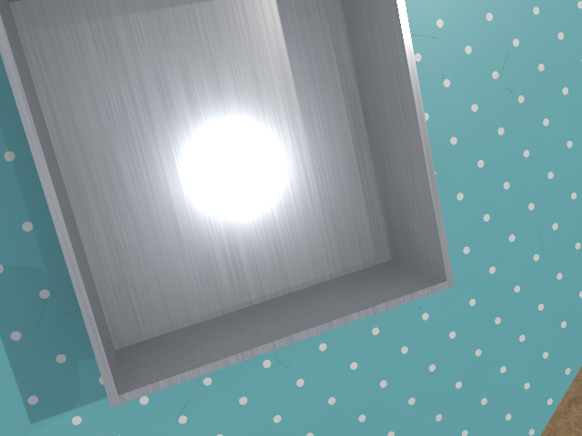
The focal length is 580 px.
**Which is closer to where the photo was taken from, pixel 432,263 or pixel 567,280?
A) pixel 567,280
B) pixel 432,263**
B

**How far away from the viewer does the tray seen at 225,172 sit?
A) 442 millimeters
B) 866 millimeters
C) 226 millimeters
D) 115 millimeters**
C

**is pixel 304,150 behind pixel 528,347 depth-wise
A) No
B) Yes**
A

